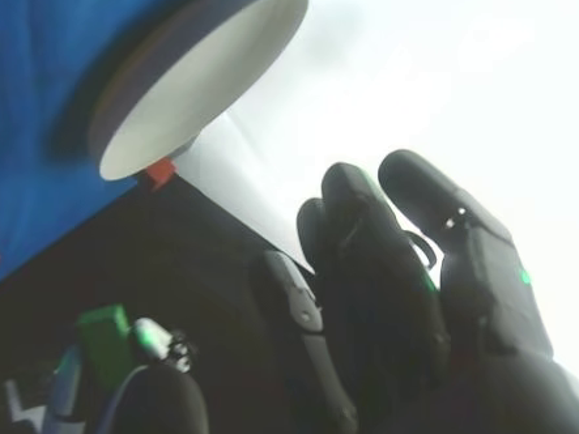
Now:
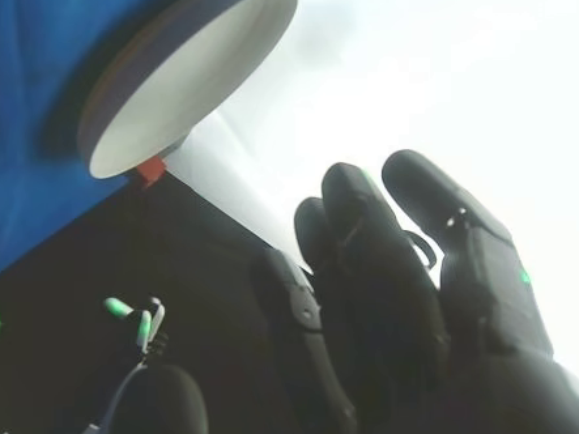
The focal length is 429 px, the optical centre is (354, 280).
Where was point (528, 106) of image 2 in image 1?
[539, 109]
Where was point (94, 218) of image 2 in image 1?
[103, 220]
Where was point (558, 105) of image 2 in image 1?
[570, 108]
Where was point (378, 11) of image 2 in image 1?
[388, 13]
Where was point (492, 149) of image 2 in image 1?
[501, 152]
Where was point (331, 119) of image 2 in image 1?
[340, 122]
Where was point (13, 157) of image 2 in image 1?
[24, 158]
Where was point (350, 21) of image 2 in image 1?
[360, 24]
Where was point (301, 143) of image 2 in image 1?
[309, 145]
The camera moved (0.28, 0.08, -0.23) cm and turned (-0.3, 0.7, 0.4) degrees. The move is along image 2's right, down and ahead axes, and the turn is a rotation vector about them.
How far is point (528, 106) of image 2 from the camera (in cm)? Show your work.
In image 1: (539, 109)
Lens distortion: small
Without the rotation = (539, 109) rotated by (0.3, -0.7, -0.4) degrees = (532, 106)
Parallax in x = 532 - 528 = 4 px, too small to triangulate
Depth by eye ≈ 40.9 cm
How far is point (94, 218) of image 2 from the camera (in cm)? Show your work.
In image 1: (103, 220)
Lens distortion: small
Without the rotation = (103, 220) rotated by (0.3, -0.7, -0.4) degrees = (95, 219)
Parallax in x = 95 - 94 = 1 px, too small to triangulate
Depth by eye ≈ 49.6 cm
